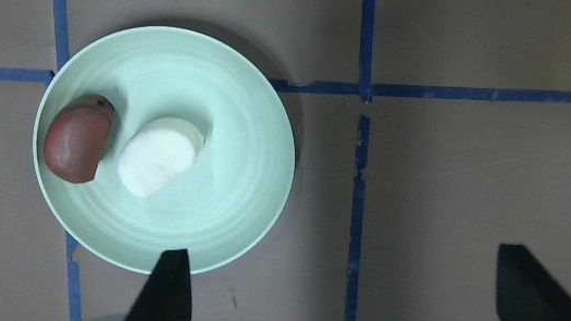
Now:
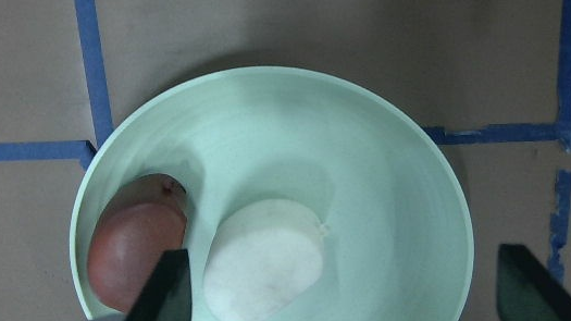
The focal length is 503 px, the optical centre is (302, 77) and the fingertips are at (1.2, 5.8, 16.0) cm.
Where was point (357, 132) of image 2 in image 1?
[229, 78]
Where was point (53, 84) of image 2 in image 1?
[32, 30]
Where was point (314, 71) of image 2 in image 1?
[201, 33]
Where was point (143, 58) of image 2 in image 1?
[93, 17]
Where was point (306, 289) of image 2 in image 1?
[183, 171]
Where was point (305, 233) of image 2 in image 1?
[184, 134]
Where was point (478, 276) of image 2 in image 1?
[309, 185]
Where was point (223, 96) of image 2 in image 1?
[142, 45]
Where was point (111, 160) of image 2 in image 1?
[65, 82]
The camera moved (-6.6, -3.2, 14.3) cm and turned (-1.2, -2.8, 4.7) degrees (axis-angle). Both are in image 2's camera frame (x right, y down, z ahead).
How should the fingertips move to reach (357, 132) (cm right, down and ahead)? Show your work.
In image 1: (229, 78)
Lens distortion: small
With the camera's turn undone = (229, 78) rotated by (1.2, 2.8, -4.7) degrees = (254, 72)
Parallax in x = 254 - 357 = -103 px
Pixels from centre = 254 - 302 = -48 px
Depth = (focal length × move right - pixels from centre × move ahead) / parallax = (503 × (-6.6) - (-48) × 14.3) / (-103) = (-3319.8 - (-686.4)) / (-103) = -2633.4 / (-103) = 25.6 cm
Right of the camera = (x - centre x) × depth / focal length = (357 - 302) × 25.6 / 503 = 2.8 cm
Down from the camera = (y - centre y) × depth / focal length = (132 - 77) × 25.6 / 503 = 2.8 cm
From the fingertips = (right, down, depth) - fingertips = (2.8, 2.8, 25.6) - (1.2, 5.8, 16.0) = (1.6, -3.0, 9.6) cm
If I closed now, would that point be between the fingertips? no
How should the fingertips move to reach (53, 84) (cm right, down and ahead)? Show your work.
In image 1: (32, 30)
Lens distortion: small
With the camera's turn undone = (32, 30) rotated by (1.2, 2.8, -4.7) degrees = (59, 41)
Parallax in y = 41 - 84 = -43 px
Pixels from centre = 41 - 77 = -36 px
Depth = (focal length × move down - pixels from centre × move ahead) / parallax = (503 × (-3.2) - (-36) × 14.3) / (-43) = (-1609.6 - (-514.8)) / (-43) = -1094.8 / (-43) = 25.5 cm
Right of the camera = (x - centre x) × depth / focal length = (53 - 302) × 25.5 / 503 = -12.6 cm
Down from the camera = (y - centre y) × depth / focal length = (84 - 77) × 25.5 / 503 = 0.4 cm
From the fingertips = (right, down, depth) - fingertips = (-12.6, 0.4, 25.5) - (1.2, 5.8, 16.0) = (-13.8, -5.4, 9.5) cm
If I closed now, would that point be between the fingertips? no
